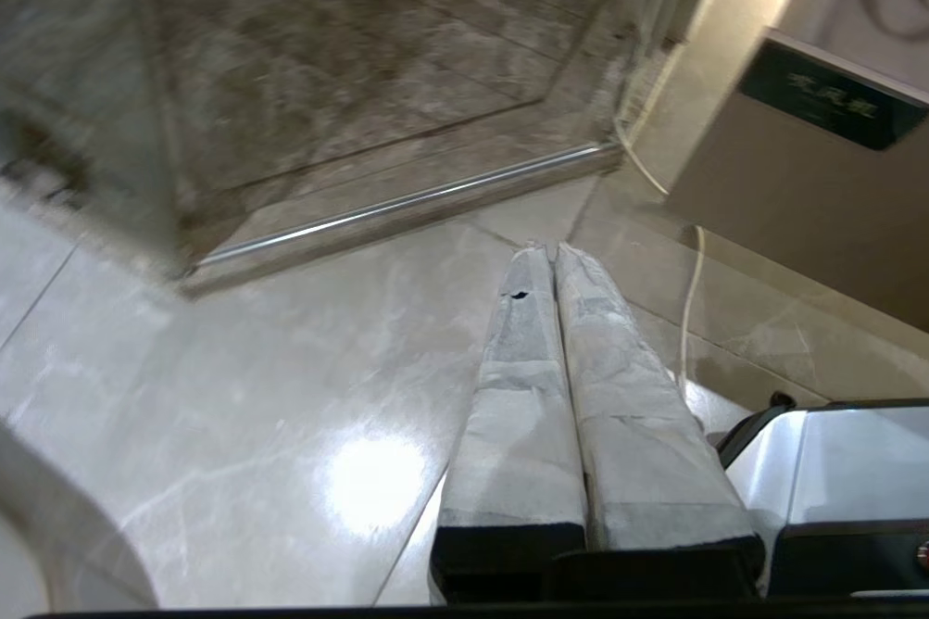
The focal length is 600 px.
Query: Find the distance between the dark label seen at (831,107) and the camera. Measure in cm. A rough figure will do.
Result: Around 36 centimeters.
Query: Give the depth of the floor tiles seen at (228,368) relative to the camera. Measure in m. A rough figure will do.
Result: The floor tiles seen at (228,368) sits about 0.77 meters away.
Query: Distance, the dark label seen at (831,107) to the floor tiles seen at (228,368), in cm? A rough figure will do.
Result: About 71 centimeters apart.
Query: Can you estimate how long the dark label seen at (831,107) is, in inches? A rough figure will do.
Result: close to 4 inches
